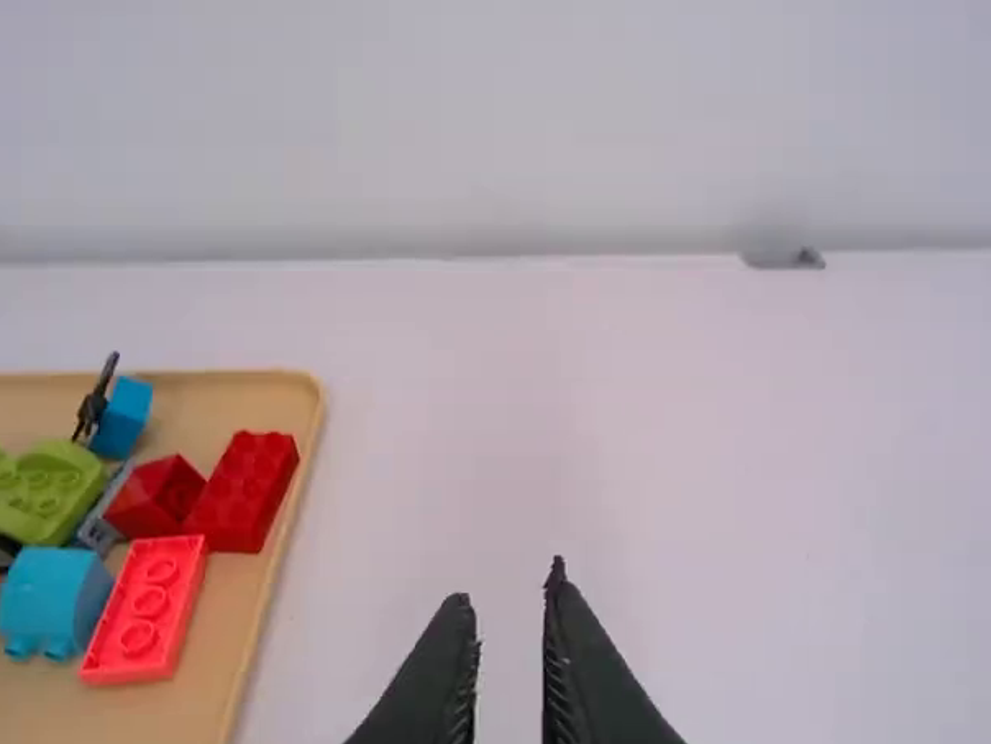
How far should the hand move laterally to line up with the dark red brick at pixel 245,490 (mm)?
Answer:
125mm to the left.
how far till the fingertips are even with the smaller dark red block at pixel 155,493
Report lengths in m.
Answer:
0.169m.
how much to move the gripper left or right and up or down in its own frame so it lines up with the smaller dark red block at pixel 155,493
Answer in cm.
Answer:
16.1cm to the left, 9.8cm down.
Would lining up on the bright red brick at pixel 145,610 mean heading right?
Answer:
No.
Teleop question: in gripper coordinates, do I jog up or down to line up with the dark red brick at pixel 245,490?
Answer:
Down.
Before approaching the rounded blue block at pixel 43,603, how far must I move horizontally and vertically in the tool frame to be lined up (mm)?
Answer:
183mm to the left, 113mm down.
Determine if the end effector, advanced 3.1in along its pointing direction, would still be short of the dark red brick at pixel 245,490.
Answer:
Yes.
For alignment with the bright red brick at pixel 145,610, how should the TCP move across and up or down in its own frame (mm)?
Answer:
149mm to the left, 123mm down.
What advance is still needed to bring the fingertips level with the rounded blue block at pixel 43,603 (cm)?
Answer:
11.7cm.
